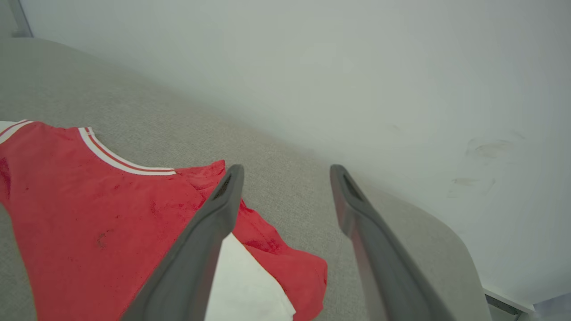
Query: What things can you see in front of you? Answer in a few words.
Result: A red and white garment, a grey surface, a pale wall and gripper fingers.
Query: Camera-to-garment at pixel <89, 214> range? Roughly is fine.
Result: 0.21 m.
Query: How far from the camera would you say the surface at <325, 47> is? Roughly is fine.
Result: 0.45 m.
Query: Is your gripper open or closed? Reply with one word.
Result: Open
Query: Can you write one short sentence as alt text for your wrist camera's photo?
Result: A red and white garment lies on a grey surface beside a pale wall, with two gripper fingers in the foreground.
